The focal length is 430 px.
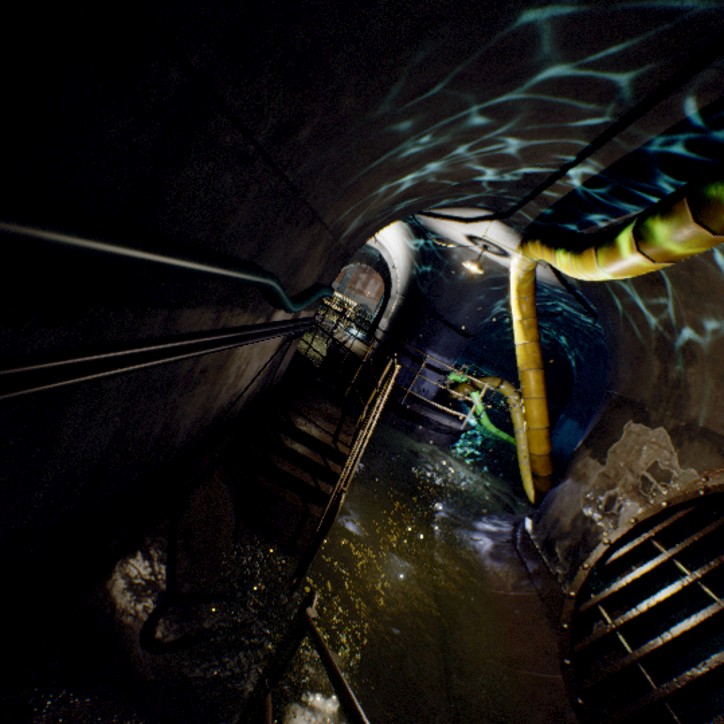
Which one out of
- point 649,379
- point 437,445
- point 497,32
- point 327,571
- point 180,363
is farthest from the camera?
point 437,445

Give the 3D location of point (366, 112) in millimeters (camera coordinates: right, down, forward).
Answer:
(20, -1457, 2477)

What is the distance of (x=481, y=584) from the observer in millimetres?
5772

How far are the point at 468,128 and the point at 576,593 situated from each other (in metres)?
4.08

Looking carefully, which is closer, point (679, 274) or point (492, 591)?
point (679, 274)

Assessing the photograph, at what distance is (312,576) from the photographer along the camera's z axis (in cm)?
452

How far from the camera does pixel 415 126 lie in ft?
10.2

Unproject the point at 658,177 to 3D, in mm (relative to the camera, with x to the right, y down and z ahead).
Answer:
(2365, -1474, 3505)

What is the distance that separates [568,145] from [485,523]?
6135 mm

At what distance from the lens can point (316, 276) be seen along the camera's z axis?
507 centimetres

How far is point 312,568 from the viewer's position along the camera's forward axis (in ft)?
15.2

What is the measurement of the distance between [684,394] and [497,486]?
6295 millimetres

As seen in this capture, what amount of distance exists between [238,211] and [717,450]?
4.93m

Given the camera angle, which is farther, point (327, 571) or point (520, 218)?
point (520, 218)

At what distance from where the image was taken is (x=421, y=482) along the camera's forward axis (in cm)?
877

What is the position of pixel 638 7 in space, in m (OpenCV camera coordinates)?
(1.36, -1.75, 2.14)

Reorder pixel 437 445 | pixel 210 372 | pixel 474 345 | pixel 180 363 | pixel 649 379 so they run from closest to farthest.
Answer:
pixel 180 363, pixel 210 372, pixel 649 379, pixel 437 445, pixel 474 345

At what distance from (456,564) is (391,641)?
6.68 feet

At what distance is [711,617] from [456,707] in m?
2.11

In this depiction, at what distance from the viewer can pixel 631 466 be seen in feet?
17.9

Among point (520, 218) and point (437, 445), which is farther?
point (437, 445)

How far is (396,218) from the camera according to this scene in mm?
6081

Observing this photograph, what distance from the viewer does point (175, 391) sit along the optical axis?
285cm
